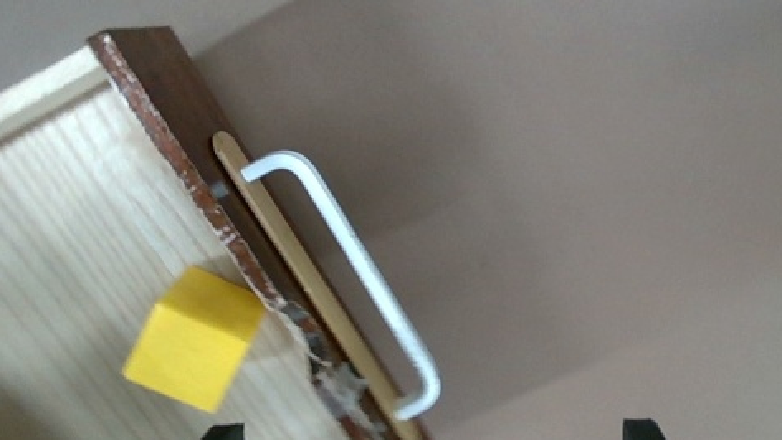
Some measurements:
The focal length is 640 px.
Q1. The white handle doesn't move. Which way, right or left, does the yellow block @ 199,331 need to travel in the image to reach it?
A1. right

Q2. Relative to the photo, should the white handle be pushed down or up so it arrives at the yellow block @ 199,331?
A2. up

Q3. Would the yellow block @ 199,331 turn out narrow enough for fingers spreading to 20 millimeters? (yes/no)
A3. no

